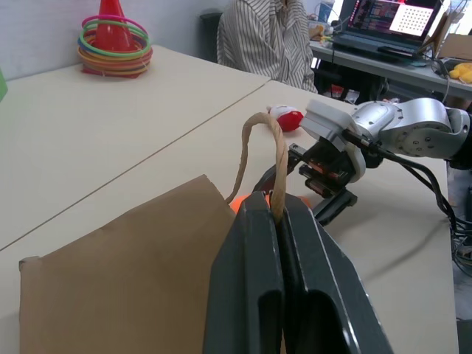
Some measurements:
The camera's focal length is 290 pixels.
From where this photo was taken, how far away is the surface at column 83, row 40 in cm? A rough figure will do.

66 centimetres

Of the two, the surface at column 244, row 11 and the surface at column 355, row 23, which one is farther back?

The surface at column 355, row 23

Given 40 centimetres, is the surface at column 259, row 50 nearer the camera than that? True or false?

False

